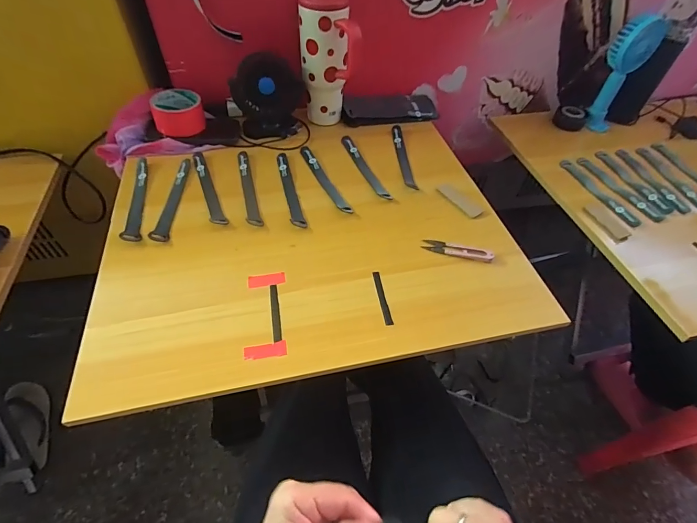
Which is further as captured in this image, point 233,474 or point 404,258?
point 233,474

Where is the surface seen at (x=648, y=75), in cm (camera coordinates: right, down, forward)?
(64.2, -39.9, 79.1)

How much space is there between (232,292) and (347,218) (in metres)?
0.209

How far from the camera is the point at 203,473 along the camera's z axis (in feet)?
2.728

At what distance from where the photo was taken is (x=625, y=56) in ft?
2.408

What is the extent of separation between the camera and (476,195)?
62.6cm

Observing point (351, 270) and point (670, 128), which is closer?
point (351, 270)

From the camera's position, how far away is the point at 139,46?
69.2cm

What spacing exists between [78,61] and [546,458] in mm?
1402

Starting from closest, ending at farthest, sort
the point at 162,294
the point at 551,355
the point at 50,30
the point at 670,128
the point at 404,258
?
the point at 162,294, the point at 404,258, the point at 50,30, the point at 670,128, the point at 551,355

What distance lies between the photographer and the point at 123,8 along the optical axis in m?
0.648

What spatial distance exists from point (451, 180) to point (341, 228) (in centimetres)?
23.2

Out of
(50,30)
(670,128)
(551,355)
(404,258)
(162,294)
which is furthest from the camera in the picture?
(551,355)

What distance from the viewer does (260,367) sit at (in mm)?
421

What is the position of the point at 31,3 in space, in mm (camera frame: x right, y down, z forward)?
(-626, -508, 728)

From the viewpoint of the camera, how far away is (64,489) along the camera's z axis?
80.4cm

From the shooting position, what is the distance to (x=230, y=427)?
2.702ft

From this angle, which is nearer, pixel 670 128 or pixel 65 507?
pixel 65 507

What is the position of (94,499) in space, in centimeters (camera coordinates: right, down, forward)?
(-55.1, 51.6, 80.0)

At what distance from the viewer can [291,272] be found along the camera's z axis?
0.512 meters

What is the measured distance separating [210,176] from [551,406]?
1002 millimetres

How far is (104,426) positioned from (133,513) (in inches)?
8.24

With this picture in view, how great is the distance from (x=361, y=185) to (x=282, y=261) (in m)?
0.207
